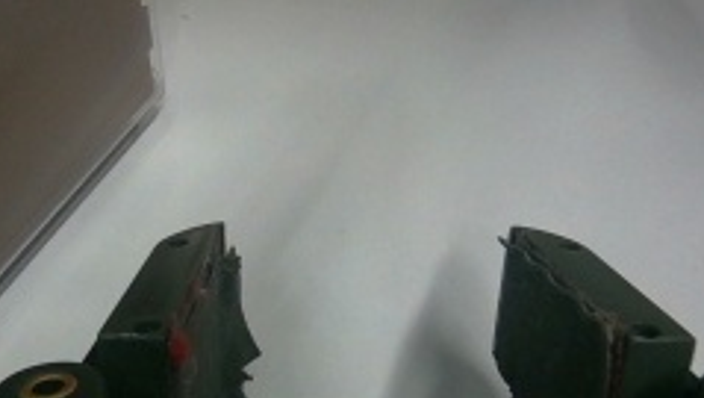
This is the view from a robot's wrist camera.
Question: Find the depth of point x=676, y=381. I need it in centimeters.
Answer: 6.7 cm.

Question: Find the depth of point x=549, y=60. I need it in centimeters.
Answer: 16.9 cm.

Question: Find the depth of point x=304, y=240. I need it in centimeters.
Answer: 12.6 cm.

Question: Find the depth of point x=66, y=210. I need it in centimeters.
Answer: 12.1 cm.

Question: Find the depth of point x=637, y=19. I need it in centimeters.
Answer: 18.3 cm.

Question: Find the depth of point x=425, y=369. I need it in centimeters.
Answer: 11.4 cm.

